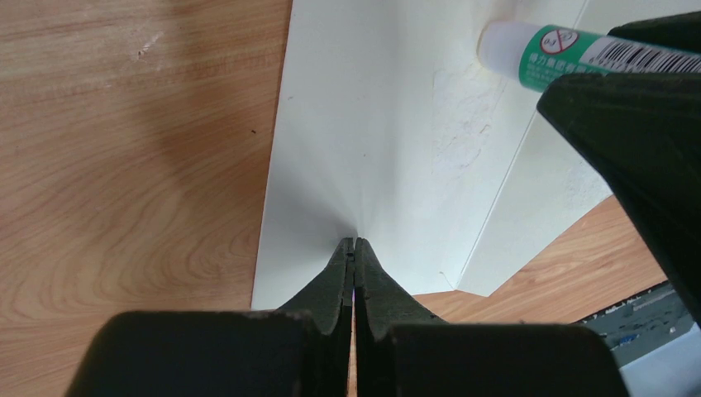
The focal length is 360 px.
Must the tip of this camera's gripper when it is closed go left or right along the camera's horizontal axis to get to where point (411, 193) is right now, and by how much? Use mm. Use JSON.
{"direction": "right", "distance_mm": 24}

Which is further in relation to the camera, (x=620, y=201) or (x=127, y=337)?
(x=620, y=201)

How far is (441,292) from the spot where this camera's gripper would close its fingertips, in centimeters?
7.4

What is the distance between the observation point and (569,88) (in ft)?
0.303

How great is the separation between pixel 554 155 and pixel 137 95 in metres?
0.172

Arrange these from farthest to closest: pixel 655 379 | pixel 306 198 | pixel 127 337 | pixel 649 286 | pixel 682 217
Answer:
pixel 655 379 > pixel 649 286 > pixel 306 198 > pixel 682 217 > pixel 127 337

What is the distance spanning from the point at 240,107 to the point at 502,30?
0.295 ft

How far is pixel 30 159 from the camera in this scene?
0.316 feet

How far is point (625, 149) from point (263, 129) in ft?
0.331

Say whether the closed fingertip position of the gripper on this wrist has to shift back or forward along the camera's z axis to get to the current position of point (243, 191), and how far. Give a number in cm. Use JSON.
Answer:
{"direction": "back", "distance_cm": 2.6}

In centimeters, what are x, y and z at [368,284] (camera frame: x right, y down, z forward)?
(0.3, 2.2, 9.4)

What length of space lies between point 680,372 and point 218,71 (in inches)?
26.40

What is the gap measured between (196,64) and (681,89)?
0.115 metres

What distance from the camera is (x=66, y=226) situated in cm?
10.8

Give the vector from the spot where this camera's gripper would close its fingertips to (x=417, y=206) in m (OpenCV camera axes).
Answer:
(0.028, -0.016, 0.007)

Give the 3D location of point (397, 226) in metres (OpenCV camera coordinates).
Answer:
(0.018, 0.011, 0.159)

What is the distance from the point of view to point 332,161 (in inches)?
5.13

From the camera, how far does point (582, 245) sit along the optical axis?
226 mm

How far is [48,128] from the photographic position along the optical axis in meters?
0.094

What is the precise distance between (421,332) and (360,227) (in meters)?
0.119

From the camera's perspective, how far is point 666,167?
0.263 ft

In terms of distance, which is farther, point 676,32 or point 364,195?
point 364,195

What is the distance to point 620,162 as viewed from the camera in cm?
9.1

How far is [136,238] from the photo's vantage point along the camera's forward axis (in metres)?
0.118

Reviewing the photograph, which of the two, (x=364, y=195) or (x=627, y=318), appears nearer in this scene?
(x=364, y=195)

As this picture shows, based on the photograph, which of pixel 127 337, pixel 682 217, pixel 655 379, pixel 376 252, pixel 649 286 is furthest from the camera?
pixel 655 379

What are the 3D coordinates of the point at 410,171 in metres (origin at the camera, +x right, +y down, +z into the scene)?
(0.022, -0.012, 0.146)
